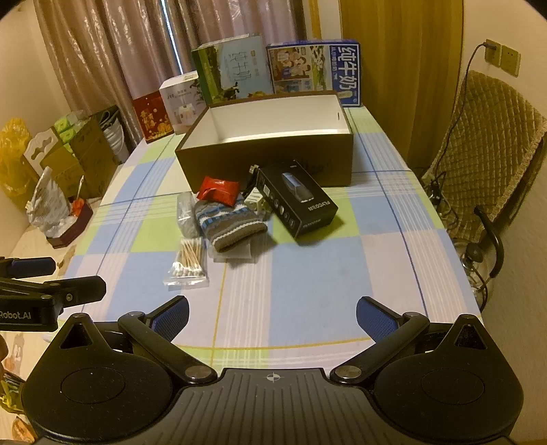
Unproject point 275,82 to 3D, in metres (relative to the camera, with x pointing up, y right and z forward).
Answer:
(0.484, 0.009, 0.700)

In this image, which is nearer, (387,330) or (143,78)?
(387,330)

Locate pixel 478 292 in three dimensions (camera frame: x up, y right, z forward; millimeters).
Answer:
(-127, 472, 438)

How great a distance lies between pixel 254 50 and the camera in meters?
0.581

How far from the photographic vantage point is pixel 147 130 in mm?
748

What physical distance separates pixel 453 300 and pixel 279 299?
26.5 centimetres

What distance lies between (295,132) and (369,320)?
63.8 cm

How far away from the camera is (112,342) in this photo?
7.5 centimetres

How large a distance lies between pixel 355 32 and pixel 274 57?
0.997 ft

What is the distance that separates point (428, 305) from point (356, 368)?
0.328m

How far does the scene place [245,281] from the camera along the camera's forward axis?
38.8 cm

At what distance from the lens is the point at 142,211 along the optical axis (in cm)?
54.8

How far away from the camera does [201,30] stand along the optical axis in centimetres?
115.6

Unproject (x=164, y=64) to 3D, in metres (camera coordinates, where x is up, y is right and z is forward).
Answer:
(1.136, -0.713, 1.295)

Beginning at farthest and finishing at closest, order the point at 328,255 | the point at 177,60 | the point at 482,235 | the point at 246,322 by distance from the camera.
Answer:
1. the point at 177,60
2. the point at 482,235
3. the point at 328,255
4. the point at 246,322

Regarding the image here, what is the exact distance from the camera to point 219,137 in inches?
27.38

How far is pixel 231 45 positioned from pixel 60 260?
3.762 ft

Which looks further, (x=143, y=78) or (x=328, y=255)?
(x=143, y=78)

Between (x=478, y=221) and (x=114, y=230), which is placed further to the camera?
(x=478, y=221)

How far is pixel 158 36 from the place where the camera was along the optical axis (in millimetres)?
1123

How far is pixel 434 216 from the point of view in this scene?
1.353 ft

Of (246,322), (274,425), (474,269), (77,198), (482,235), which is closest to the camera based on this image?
(274,425)

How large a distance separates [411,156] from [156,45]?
5.358 ft
